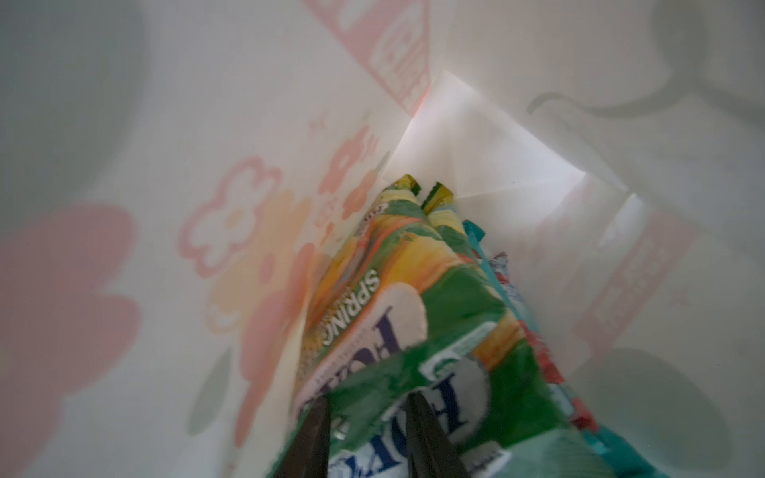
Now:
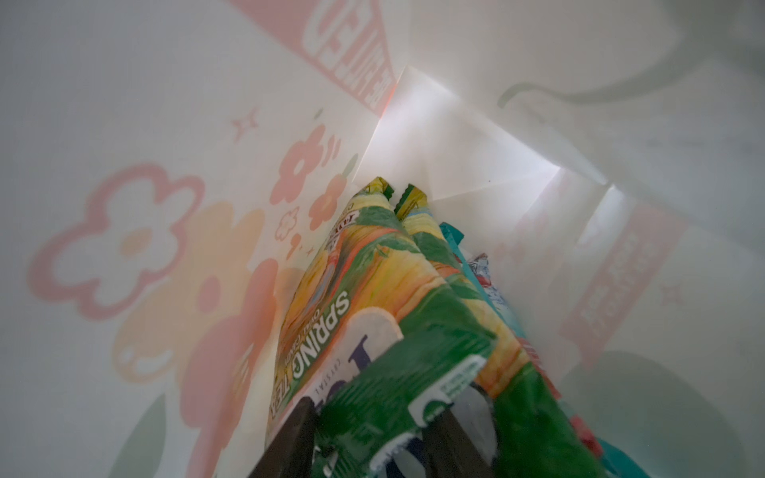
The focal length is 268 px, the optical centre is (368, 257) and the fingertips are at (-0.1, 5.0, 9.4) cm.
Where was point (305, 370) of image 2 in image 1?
[334, 338]
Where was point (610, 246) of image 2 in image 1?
[626, 250]
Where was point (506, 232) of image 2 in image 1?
[527, 233]
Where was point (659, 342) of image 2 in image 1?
[666, 341]
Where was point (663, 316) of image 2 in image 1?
[672, 316]
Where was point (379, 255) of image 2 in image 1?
[405, 239]
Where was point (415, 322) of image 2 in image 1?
[435, 294]
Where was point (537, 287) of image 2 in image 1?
[554, 286]
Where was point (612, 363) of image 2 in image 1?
[620, 359]
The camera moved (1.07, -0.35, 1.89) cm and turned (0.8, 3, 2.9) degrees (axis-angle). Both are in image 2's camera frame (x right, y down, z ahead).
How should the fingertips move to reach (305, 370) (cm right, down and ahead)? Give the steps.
In image 1: (334, 338)
Lens distortion: small
With the camera's turn undone = (334, 338) rotated by (-0.8, -3, -2.9) degrees = (324, 345)
Disparity in y = 345 - 370 = -25 px
Pixels from centre = 345 - 257 = 88 px
Depth = (focal length * move down - pixels from centre * move ahead) / disparity = (268 * (-0.35) - 88 * 1.89) / (-25) = (-93.8 - 166.32) / (-25) = -260.12 / (-25) = 10.4 cm
Right of the camera: about -2.5 cm
Down from the camera: about 4.1 cm
Offset = (right, down, depth) - fingertips = (-2.5, 4.1, 10.4) - (-0.1, 5.0, 9.4) = (-2.4, -0.9, 1.0) cm
Between the fingers? maybe
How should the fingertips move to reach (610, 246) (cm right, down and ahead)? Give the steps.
In image 1: (626, 250)
Lens distortion: small
With the camera's turn undone = (626, 250) rotated by (-0.8, -3, -2.9) degrees = (600, 242)
Disparity in x = 600 - 610 = -10 px
Pixels from centre = 600 - 368 = 232 px
Depth = (focal length * move right - pixels from centre * move ahead) / disparity = (268 * 1.07 - 232 * 1.89) / (-10) = (286.76 - 438.48) / (-10) = -151.72 / (-10) = 15.2 cm
Right of the camera = (x - centre x) * depth / focal length = (610 - 368) * 15.2 / 268 = 13.7 cm
Down from the camera = (y - centre y) * depth / focal length = (246 - 257) * 15.2 / 268 = -0.6 cm
Offset = (right, down, depth) - fingertips = (13.7, -0.6, 15.2) - (-0.1, 5.0, 9.4) = (13.8, -5.6, 5.8) cm
Between the fingers? no
